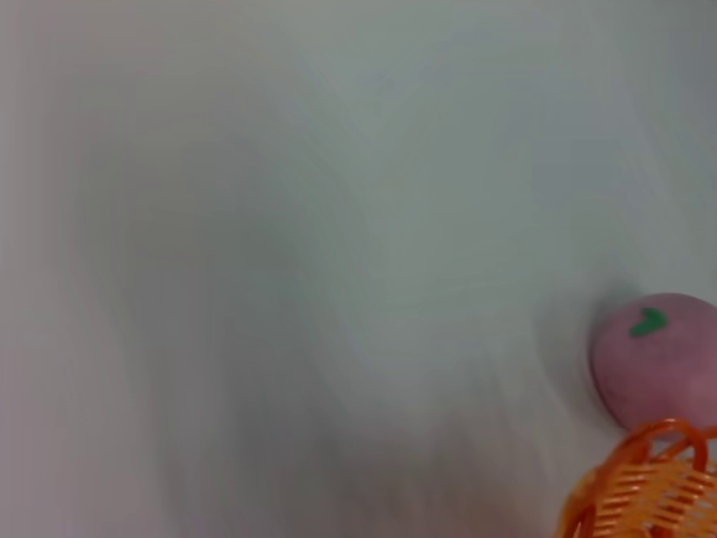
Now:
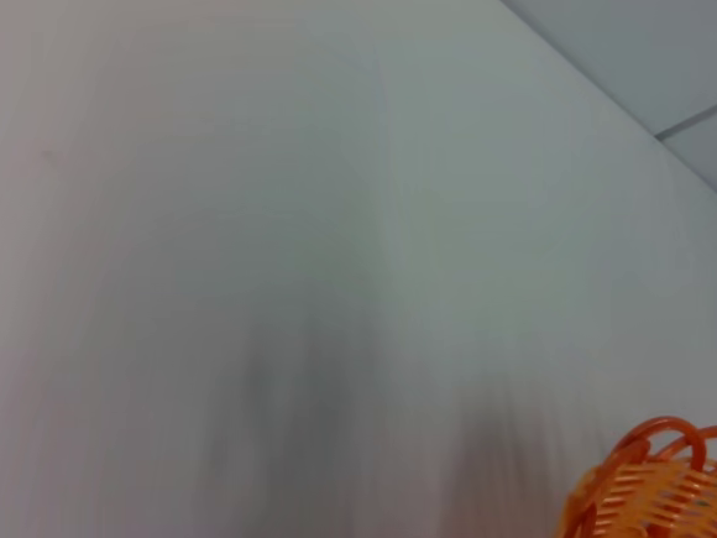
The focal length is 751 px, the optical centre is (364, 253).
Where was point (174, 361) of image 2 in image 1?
[43, 442]
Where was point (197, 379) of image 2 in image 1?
[73, 448]
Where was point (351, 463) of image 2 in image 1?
[264, 451]
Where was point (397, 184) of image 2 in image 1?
[250, 130]
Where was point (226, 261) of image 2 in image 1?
[71, 310]
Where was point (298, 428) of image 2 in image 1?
[198, 445]
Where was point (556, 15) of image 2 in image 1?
out of view
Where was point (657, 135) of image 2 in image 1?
out of view
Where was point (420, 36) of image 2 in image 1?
out of view
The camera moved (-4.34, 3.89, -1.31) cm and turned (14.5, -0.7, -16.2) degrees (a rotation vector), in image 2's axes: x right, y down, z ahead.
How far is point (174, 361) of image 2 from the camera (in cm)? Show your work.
Same point in image 1: (43, 442)
Lens distortion: small
With the camera's turn undone = (43, 442) rotated by (-14.5, 0.7, 16.2) degrees = (-44, 549)
Parallax in x = -44 - 174 = -218 px
Pixels from centre = -44 - 364 = -408 px
Depth = (focal length × move right - pixels from centre × move ahead) / parallax = (751 × (-4.34) - (-408) × (-1.31)) / (-218) = (-3259.34 - 534.48) / (-218) = -3793.82 / (-218) = 17.4 cm
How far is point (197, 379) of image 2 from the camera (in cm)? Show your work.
Same point in image 1: (73, 448)
Lens distortion: small
With the camera's turn undone = (73, 448) rotated by (-14.5, 0.7, 16.2) degrees = (-17, 565)
Parallax in x = -17 - 197 = -214 px
Pixels from centre = -17 - 364 = -381 px
Depth = (focal length × move right - pixels from centre × move ahead) / parallax = (751 × (-4.34) - (-381) × (-1.31)) / (-214) = (-3259.34 - 499.11) / (-214) = -3758.45 / (-214) = 17.6 cm
